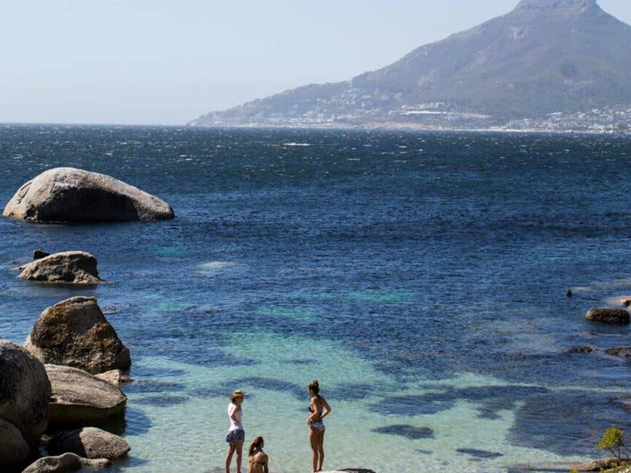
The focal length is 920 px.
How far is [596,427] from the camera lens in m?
26.6

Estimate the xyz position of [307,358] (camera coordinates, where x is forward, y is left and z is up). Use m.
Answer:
(33.53, 0.29, -4.41)

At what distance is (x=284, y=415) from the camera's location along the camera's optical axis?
27.4m

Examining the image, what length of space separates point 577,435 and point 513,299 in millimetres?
18414

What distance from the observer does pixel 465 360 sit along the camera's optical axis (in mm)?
33629

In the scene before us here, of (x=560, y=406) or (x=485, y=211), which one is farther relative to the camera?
(x=485, y=211)

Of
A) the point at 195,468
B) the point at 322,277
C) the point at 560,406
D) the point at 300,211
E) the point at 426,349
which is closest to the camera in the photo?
the point at 195,468

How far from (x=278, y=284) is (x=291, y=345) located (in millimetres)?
11595

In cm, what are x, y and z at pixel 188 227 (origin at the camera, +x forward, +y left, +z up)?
(6687, 921, 66)

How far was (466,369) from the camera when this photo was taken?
32505 millimetres

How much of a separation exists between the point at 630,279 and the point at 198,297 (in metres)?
23.0

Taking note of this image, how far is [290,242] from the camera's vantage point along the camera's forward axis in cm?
6085

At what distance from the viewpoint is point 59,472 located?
2227cm

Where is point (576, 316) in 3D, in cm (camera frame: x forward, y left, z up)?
(4062, -1147, -354)

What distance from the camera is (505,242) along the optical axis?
6223 centimetres

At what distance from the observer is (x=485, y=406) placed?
93.2 feet

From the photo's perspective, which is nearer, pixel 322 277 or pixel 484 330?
pixel 484 330

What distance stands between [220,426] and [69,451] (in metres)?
4.44

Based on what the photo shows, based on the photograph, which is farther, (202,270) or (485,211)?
(485,211)

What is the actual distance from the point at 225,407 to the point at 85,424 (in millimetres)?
4206

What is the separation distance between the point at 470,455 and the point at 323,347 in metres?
11.4

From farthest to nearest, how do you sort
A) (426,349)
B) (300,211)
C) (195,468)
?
(300,211) > (426,349) > (195,468)

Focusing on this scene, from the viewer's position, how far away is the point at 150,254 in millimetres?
54755
